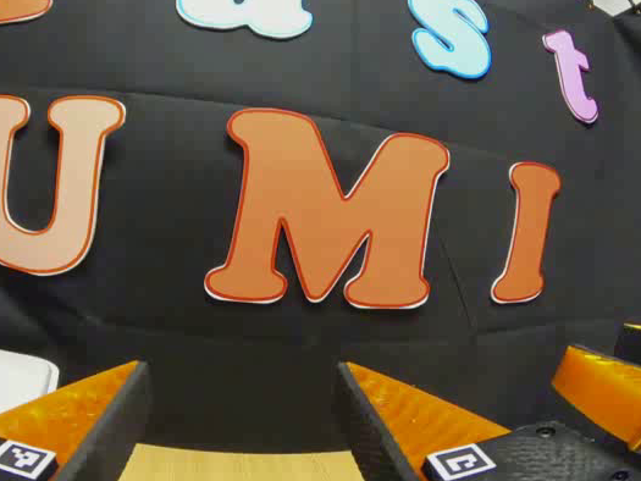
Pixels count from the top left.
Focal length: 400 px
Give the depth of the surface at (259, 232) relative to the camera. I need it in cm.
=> 60.3 centimetres
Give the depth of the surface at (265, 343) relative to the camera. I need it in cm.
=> 63.4 centimetres
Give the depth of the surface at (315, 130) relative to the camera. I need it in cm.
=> 61.2 centimetres
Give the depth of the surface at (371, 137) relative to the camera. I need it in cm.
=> 64.2 centimetres
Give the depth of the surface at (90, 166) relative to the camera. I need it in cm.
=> 52.5 centimetres
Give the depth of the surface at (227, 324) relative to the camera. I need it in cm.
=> 61.3 centimetres
